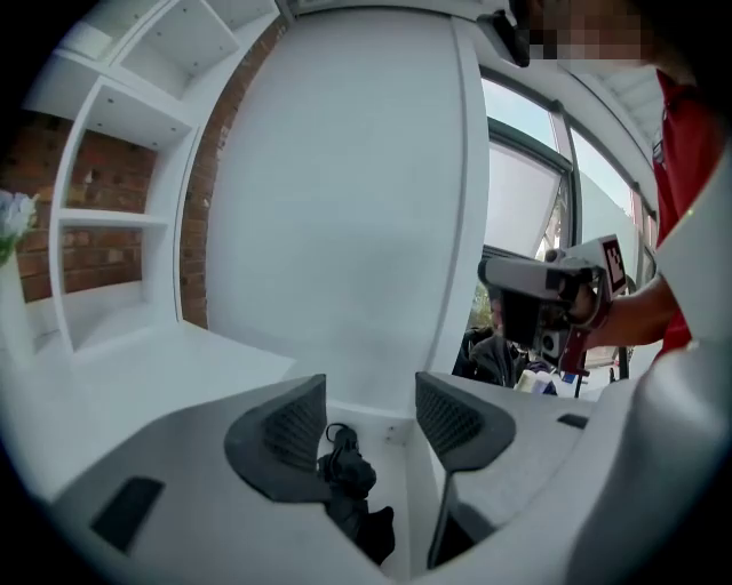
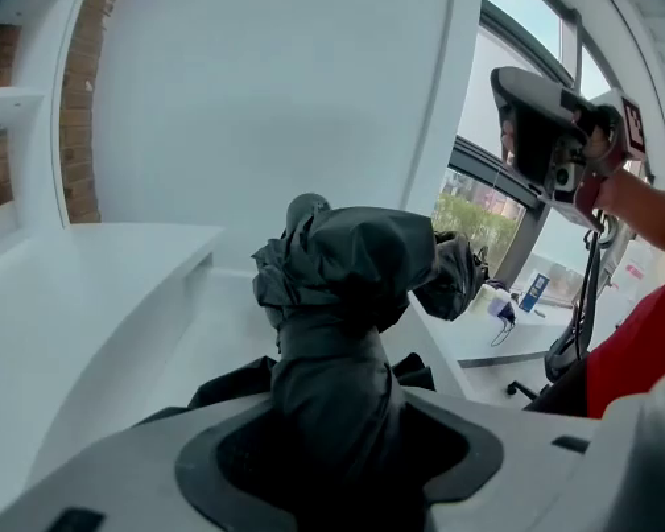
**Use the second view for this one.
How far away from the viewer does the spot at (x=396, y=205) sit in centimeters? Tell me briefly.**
About 59.0 cm.

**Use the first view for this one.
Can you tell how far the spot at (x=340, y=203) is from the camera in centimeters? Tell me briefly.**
Somewhere near 55.6 cm.

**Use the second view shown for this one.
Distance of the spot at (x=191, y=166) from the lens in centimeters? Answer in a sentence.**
That's 48.3 cm.

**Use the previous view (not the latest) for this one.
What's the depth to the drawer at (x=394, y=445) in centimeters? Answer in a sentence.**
It's 27.6 cm away.

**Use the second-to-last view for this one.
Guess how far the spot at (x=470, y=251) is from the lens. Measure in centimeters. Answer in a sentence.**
It's about 54.7 cm away.

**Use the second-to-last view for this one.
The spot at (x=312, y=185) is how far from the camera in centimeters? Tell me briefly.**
Roughly 55.0 cm from the viewpoint.

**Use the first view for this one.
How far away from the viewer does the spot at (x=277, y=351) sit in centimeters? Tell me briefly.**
Looks like 67.1 cm.

